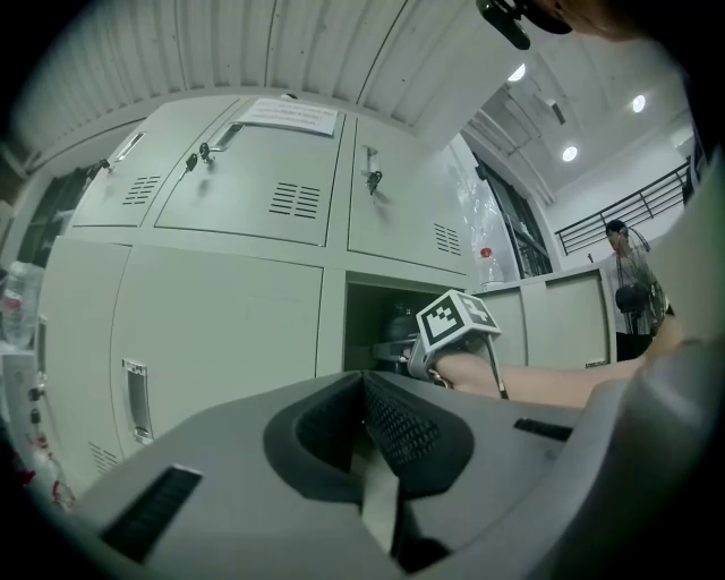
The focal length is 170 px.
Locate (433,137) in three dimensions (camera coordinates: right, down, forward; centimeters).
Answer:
(56.8, -121.4, 104.6)

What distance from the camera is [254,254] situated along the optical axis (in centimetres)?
19.5

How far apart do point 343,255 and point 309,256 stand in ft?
0.156

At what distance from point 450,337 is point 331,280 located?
165mm

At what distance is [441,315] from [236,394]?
26.8cm

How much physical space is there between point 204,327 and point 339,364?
168 mm

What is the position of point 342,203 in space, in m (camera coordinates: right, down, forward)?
(-0.032, -0.140, 0.261)

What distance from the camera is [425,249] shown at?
0.300 meters

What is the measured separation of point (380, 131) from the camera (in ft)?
1.196

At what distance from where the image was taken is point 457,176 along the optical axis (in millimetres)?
607

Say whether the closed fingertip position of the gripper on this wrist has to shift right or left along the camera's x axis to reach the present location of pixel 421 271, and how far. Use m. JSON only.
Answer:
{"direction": "right", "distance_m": 0.094}

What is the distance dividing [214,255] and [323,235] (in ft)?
0.488

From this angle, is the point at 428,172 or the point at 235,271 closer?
the point at 235,271

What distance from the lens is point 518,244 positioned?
2251 millimetres

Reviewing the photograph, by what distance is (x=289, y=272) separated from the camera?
20.7cm

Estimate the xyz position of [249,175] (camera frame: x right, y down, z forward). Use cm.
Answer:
(-18.1, -18.4, 21.6)

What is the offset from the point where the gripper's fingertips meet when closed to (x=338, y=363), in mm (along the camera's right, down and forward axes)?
(-38, 39, 91)

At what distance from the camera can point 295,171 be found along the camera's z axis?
0.806 ft

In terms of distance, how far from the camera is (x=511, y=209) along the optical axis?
2.777 metres

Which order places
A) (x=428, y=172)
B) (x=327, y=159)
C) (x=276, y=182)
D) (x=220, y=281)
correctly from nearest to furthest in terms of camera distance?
(x=220, y=281) < (x=276, y=182) < (x=327, y=159) < (x=428, y=172)

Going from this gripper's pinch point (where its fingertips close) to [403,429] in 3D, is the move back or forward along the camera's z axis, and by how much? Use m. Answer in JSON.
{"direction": "back", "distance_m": 0.043}

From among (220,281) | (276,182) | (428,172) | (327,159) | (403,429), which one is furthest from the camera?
(428,172)

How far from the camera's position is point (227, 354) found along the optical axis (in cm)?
15.8

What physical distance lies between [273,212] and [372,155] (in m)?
0.258

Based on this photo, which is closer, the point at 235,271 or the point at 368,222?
the point at 235,271

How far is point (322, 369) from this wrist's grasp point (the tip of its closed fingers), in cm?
11.0

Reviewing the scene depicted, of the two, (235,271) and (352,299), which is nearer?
(235,271)
